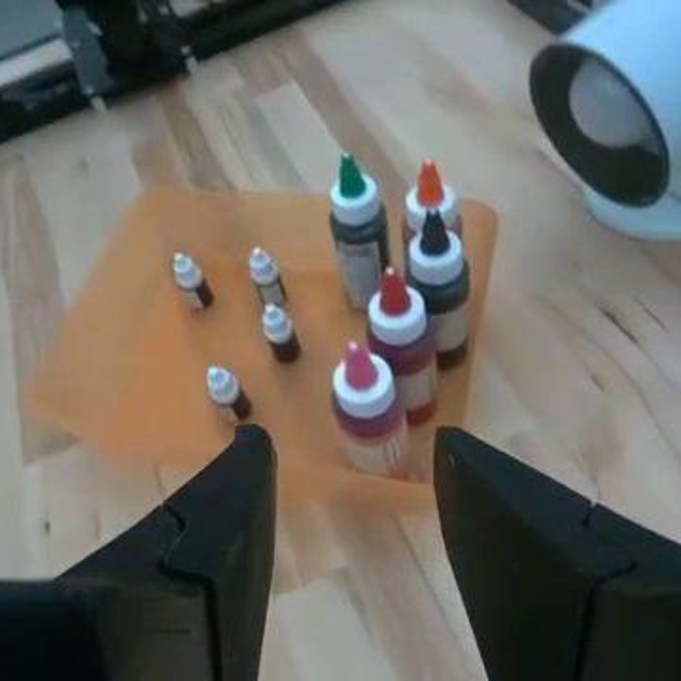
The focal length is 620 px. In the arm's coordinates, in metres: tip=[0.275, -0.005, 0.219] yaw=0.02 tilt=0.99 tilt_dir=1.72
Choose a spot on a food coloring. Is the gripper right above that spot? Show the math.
Food coloring: at (280, 331)
Where the gripper would land: (409, 657)
Error right in the image ~ -0.061 m
Error up in the image ~ 0.182 m
Image right, in the arm's axes = (cos(yaw), sin(yaw)) = (cos(0.02), sin(0.02)) = (1.000, 0.020)
Image up, in the arm's axes = (-sin(yaw), cos(yaw)) = (-0.020, 1.000)
Move = error right * image right + error up * image up = -0.061 * (1.000, 0.020) + 0.182 * (-0.020, 1.000) = (-0.065, 0.181) m
Goal = tip + move = (0.275, -0.005) + (-0.065, 0.181) = (0.210, 0.176) m
Length of the move = sqrt((-0.065)**2 + 0.181**2) = 0.192 m
Lined up (within 0.02 m)? 0.192 >= 0.02, so no
